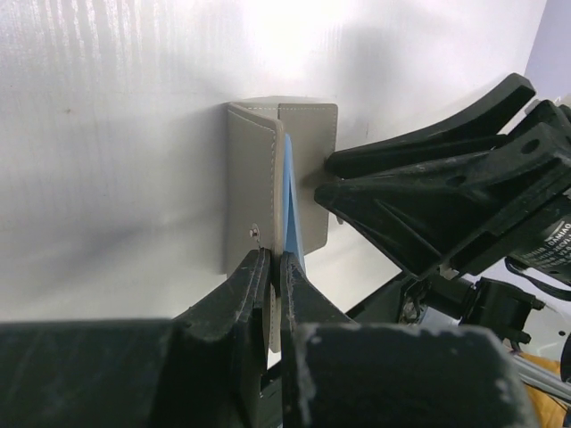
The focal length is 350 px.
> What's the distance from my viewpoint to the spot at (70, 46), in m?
0.122
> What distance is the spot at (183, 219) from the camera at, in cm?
18.1
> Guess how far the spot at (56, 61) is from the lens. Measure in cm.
12.1
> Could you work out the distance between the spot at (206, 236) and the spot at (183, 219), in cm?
2.0
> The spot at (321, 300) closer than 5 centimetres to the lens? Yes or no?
no
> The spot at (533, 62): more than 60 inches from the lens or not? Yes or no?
no
